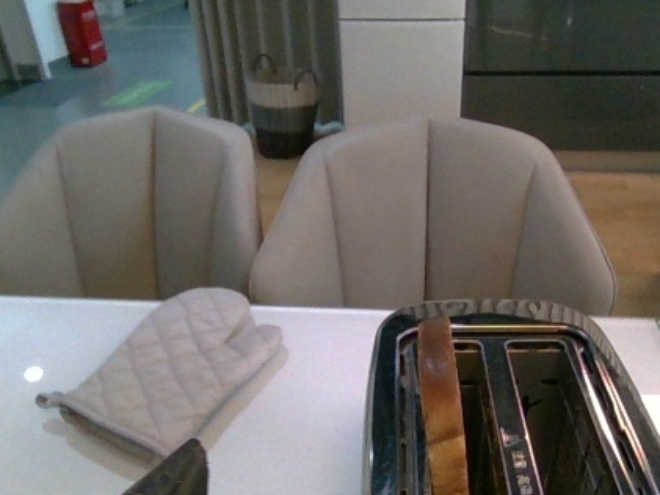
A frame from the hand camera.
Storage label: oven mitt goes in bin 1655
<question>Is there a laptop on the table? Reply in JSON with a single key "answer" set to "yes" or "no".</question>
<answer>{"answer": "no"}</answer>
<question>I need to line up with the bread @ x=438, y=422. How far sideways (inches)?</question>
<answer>right 0.7 inches</answer>
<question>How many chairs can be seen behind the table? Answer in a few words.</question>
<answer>Two chairs</answer>
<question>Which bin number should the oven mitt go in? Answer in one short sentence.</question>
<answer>The oven mitt should go in bin 1655.</answer>
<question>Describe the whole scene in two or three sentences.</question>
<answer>A white table holds a pale quilted oven mitt on the left and a shiny toaster with bread in one of its slots on the right. Beige padded seating is drawn up at the far side of the table. Further back are a striped basket with handles, a grey curtain, and white and dark panels.</answer>
